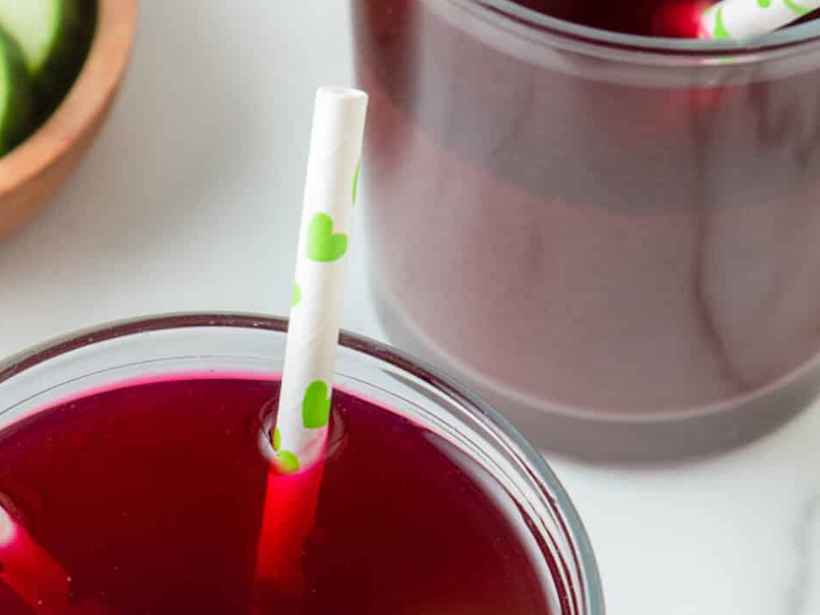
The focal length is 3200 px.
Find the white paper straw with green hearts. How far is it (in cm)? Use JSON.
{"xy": [319, 275], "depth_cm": 33.5}
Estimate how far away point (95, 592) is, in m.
0.383
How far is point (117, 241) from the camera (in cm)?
51.5
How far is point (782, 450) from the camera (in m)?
0.491
